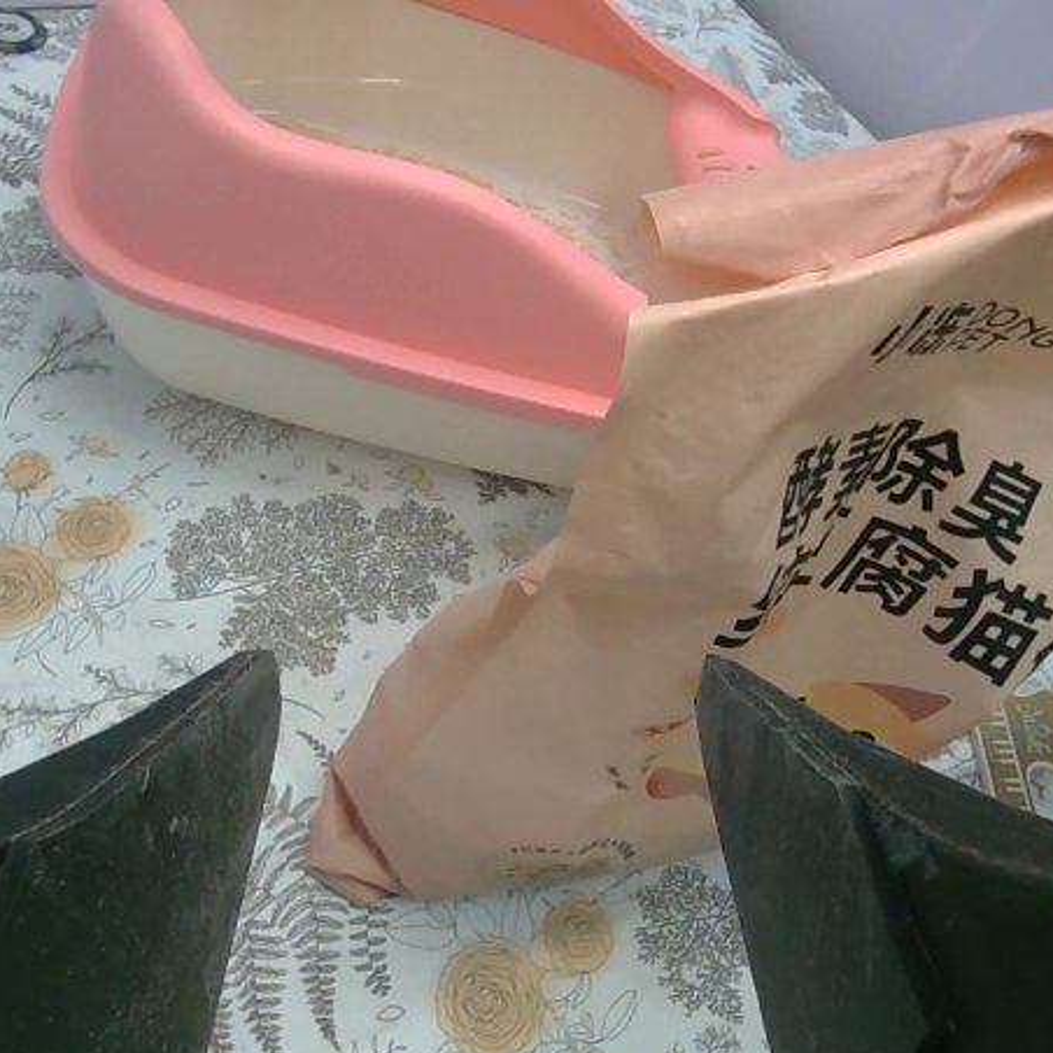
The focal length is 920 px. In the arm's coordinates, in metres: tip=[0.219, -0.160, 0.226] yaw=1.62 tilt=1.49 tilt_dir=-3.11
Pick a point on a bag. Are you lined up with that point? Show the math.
Bag: at (853, 490)
Spot straight below the gripper: (312, 949)
Error right in the picture ≈ 0.097 m
Error up in the picture ≈ 0.074 m
Picture right, in the arm's axes = (cos(yaw), sin(yaw)) = (cos(1.62), sin(1.62)) = (-0.049, 0.999)
Picture up, in the arm's axes = (-sin(yaw), cos(yaw)) = (-0.999, -0.049)
Move = error right · picture right + error up · picture up = 0.097 · (-0.049, 0.999) + 0.074 · (-0.999, -0.049) = (-0.079, 0.093) m
New position = tip + move = (0.219, -0.160) + (-0.079, 0.093) = (0.140, -0.067) m
Length of the move = √((-0.079)² + 0.093²) = 0.122 m
Lined up (within 0.02 m)? 0.122 ≥ 0.02, so no
